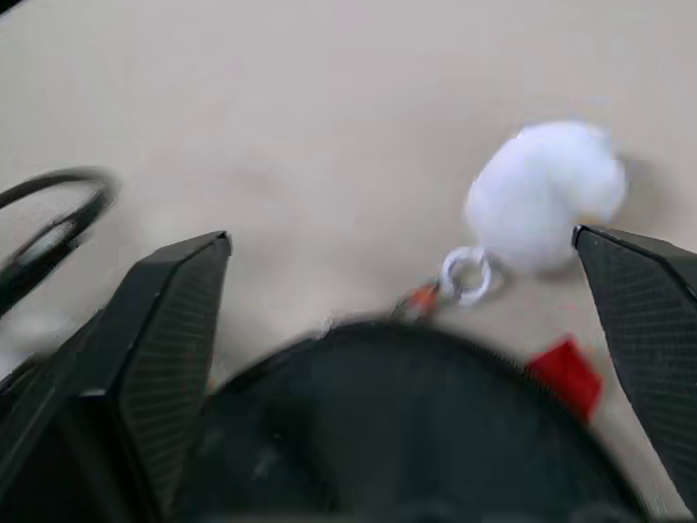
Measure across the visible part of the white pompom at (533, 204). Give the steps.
Real size ≈ 6.8 cm
Edges: (487, 251), (605, 133)
Size in the image = √((605 - 487)² + (251 - 133)²) = 167 px
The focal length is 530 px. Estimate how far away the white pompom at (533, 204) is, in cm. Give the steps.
Distance = focal length · real size / size in the image = 530 · 6.8 / 167 = 21.6 cm
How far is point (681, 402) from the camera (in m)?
0.071
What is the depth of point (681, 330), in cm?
7.1
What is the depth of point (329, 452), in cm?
19.2
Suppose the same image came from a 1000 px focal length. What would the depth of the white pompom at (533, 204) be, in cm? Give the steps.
Distance = focal length · real size / size in the image = 1000 · 6.8 / 167 = 40.7 cm
